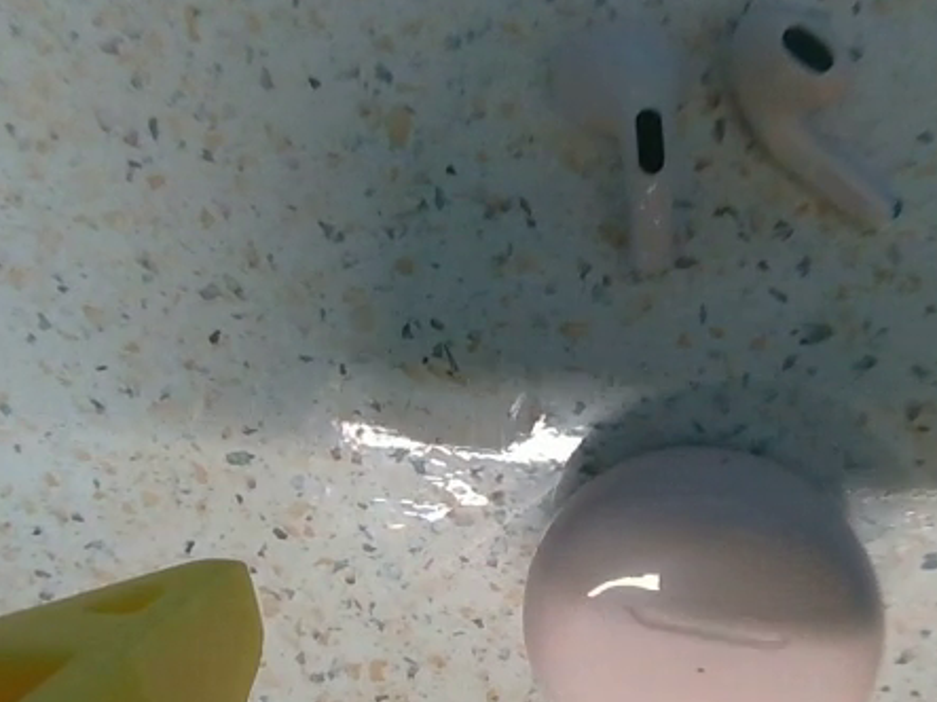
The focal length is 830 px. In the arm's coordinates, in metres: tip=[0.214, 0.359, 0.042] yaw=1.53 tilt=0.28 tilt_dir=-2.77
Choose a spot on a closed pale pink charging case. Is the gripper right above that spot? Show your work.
Closed pale pink charging case: at (705, 614)
Going straight down, the gripper lands at: (617, 528)
Offset right in the image ≈ 0.011 m
Offset up in the image ≈ -0.010 m
Image right, in the arm's axes = (cos(yaw), sin(yaw)) = (cos(1.53), sin(1.53)) = (0.041, 0.999)
Image up, in the arm's axes = (-sin(yaw), cos(yaw)) = (-0.999, 0.041)
Move = offset right × image right + offset up × image up = 0.011 × (0.041, 0.999) + (-0.010) × (-0.999, 0.041) = (0.010, 0.011) m
New position = tip + move = (0.214, 0.359) + (0.010, 0.011) = (0.224, 0.370) m
Length of the move = √(0.010² + 0.011²) = 0.015 m
Lined up (within 0.02 m)? 0.015 < 0.02, so yes
